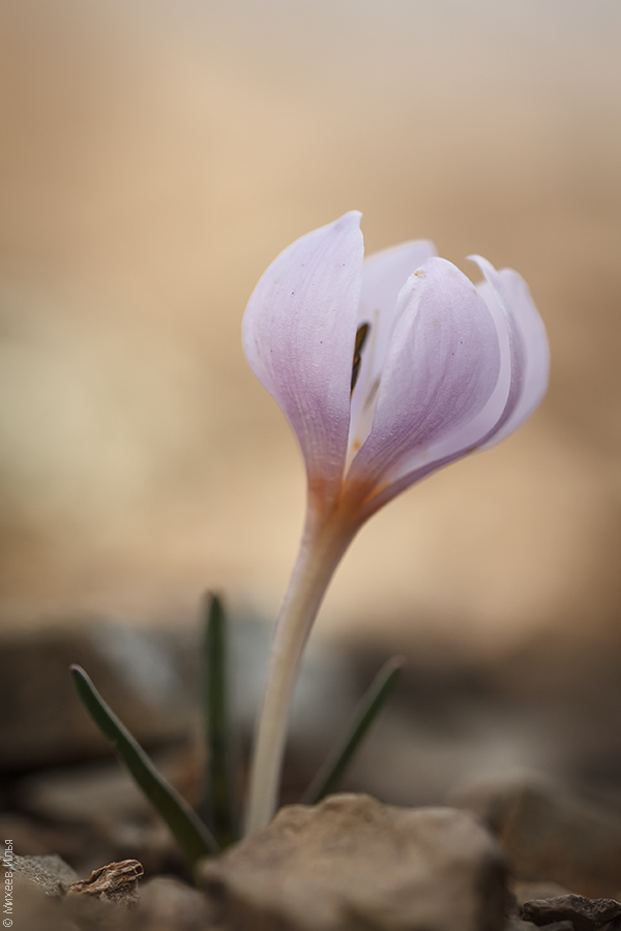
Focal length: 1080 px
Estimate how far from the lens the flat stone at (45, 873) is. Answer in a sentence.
The estimated depth of the flat stone at (45, 873) from the camera is 0.115 meters.
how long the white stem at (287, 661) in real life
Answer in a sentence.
The longest side of the white stem at (287, 661) is approximately 0.039 meters.
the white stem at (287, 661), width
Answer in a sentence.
The breadth of the white stem at (287, 661) is about 0.004 meters.
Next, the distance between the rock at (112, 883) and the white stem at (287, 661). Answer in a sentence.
The estimated distance from the white stem at (287, 661) to the rock at (112, 883) is 0.035 meters.
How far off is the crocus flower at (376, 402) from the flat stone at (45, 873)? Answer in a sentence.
The distance separating the flat stone at (45, 873) and the crocus flower at (376, 402) is roughly 0.062 meters.
